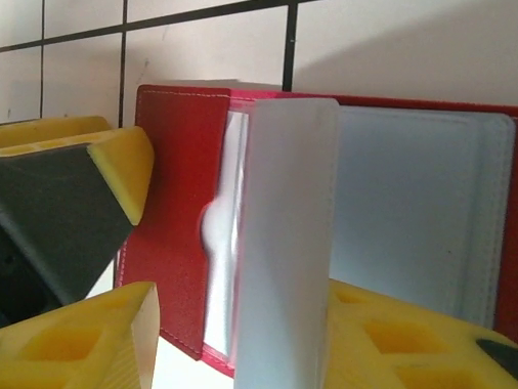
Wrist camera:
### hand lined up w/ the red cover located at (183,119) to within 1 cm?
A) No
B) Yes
A) No

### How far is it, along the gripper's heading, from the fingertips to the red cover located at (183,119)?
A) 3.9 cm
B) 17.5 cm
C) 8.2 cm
C) 8.2 cm

